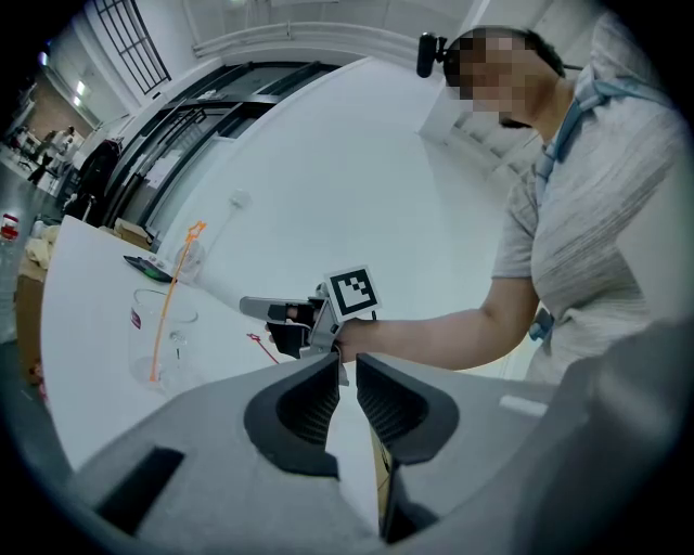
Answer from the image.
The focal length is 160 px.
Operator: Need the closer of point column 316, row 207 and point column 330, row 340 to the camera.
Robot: Point column 330, row 340 is closer to the camera.
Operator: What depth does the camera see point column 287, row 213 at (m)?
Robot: It's 0.79 m away.
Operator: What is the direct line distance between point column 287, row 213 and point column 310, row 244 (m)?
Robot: Somewhere around 0.21 m.
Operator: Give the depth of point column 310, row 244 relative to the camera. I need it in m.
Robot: About 0.77 m from the camera.
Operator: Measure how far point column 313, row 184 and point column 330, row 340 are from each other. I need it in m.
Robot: About 0.88 m.
